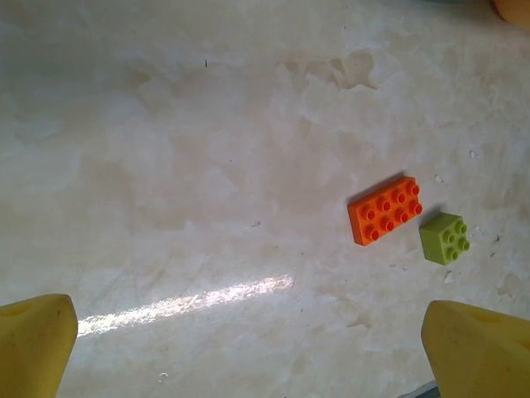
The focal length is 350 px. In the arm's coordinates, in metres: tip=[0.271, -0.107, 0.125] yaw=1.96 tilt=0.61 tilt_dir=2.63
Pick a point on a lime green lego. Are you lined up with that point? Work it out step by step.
Lime green lego: pixel (445, 242)
Where the gripper would land, going straight down: (151, 233)
Gap right in the picture ≈ 0.230 m
Gap up in the picture ≈ -0.026 m
Picture right, in the arm's axes = (cos(yaw), sin(yaw)) = (cos(1.96), sin(1.96)) = (-0.379, 0.925)
Picture up, in the arm's axes = (-sin(yaw), cos(yaw)) = (-0.925, -0.379)
Move = gap right × picture right + gap up × picture up = 0.230 × (-0.379, 0.925) + (-0.026) × (-0.925, -0.379) = (-0.063, 0.223) m
Target = tip + move = (0.271, -0.107) + (-0.063, 0.223) = (0.208, 0.116) m
Distance to move = √((-0.063)² + 0.223²) = 0.232 m
Lined up (within 0.02 m)? 0.232 ≥ 0.02, so no
